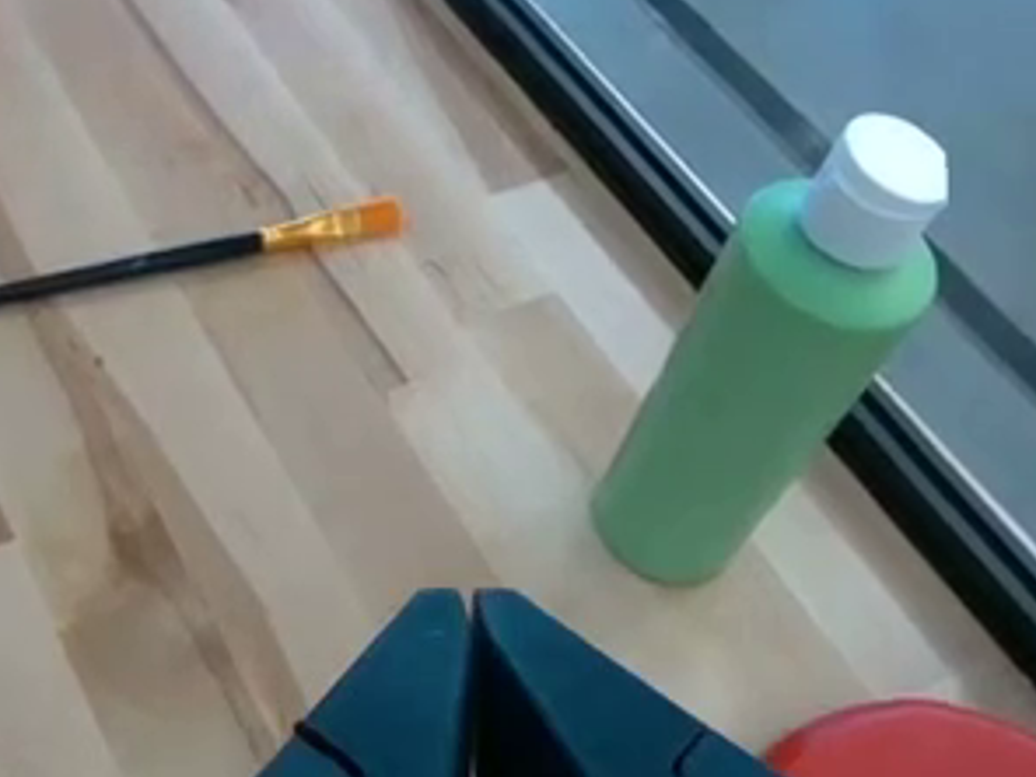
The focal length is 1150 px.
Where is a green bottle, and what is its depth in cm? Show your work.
Position in the image: (820, 281)
Endpoints: (705, 296), (850, 405)
Span in the image = √((850 - 705)² + (405 - 296)²) = 181 px
Actual span ≈ 4.6 cm
Depth = focal length · actual span / span in the image = 1150 · 4.6 / 181 = 29.2 cm
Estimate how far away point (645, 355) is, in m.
0.43
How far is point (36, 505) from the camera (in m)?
0.36
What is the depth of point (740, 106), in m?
1.86
